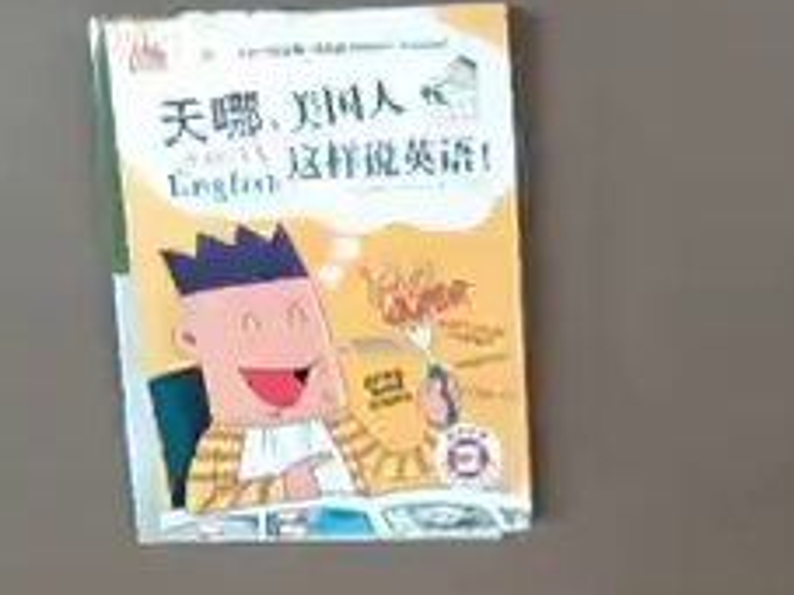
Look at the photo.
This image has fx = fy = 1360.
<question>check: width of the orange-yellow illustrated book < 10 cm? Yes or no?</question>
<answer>No.</answer>
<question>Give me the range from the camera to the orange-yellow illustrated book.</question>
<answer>59.4 cm.</answer>
